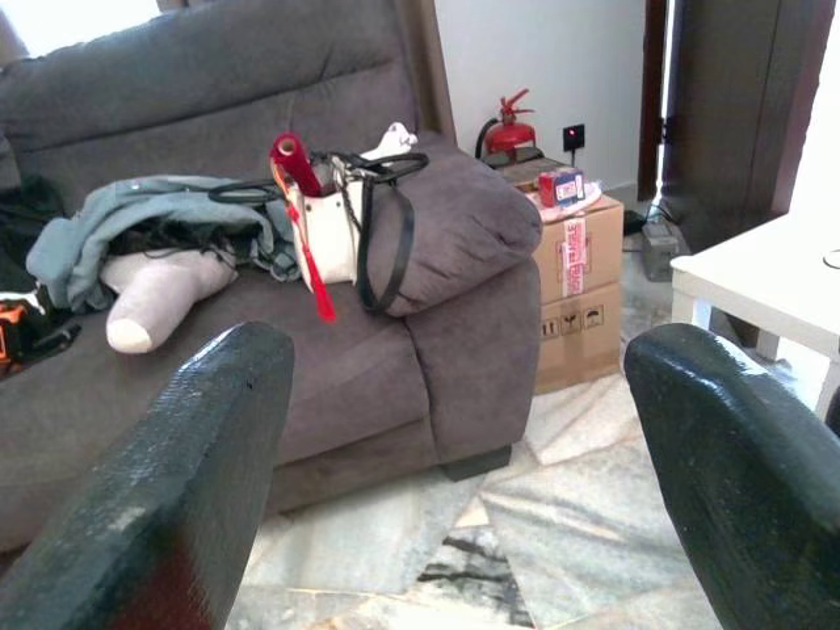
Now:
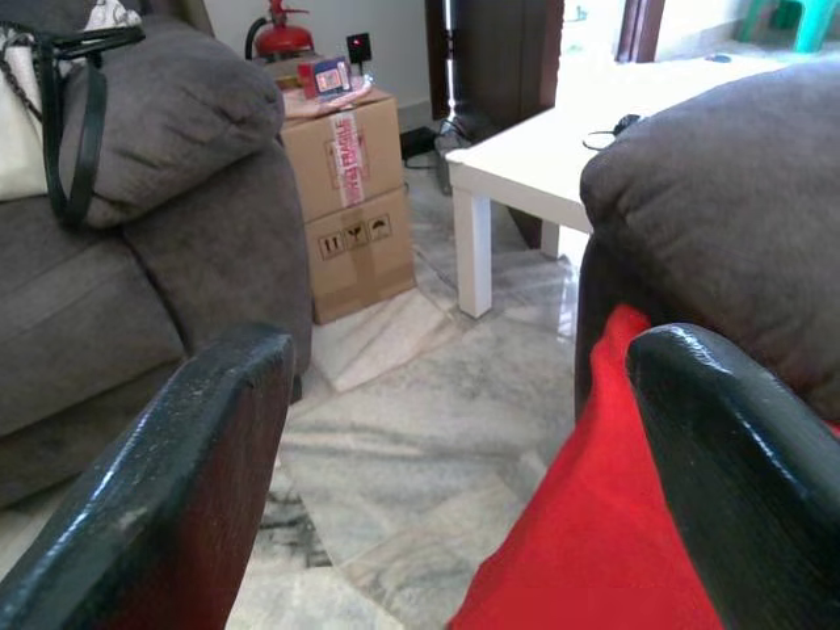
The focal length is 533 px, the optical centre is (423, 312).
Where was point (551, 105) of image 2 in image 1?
[785, 212]
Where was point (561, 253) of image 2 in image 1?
[780, 357]
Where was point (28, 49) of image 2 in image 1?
[361, 182]
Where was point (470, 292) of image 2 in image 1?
hidden
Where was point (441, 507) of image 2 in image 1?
[641, 597]
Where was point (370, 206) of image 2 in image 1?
[588, 297]
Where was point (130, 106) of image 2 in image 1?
[432, 229]
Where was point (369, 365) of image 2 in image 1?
[572, 443]
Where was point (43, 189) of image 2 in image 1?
[351, 278]
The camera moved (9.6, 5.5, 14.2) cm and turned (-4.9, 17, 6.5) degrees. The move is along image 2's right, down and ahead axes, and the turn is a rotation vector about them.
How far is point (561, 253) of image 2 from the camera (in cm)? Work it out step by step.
In image 1: (780, 357)
Lens distortion: small
Corrected for the turn = (780, 357) rotated by (4.9, -17, -6.5) degrees = (584, 281)
Parallax in y = 281 − 253 = 28 px
Pixels from centre = 281 − 312 = -31 px
Depth = (focal length × move down − pixels from centre × move ahead) ÷ parallax = (533 × 5.5 − (-31) × 14.2) ÷ 28 = (2931.5 − (-440.2)) ÷ 28 = 3371.7 ÷ 28 = 120.4 cm
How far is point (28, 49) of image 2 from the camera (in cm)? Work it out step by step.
In image 1: (361, 182)
Lens distortion: small
Corrected for the turn = (361, 182) rotated by (4.9, -17, -6.5) degrees = (166, 137)
Parallax in x = 166 − 28 = 138 px
Pixels from centre = 166 − 423 = -257 px
Depth = (focal length × move right − pixels from centre × move ahead) ÷ parallax = (533 × 9.6 − (-257) × 14.2) ÷ 138 = (5116.8 − (-3649.4)) ÷ 138 = 8766.2 ÷ 138 = 63.5 cm
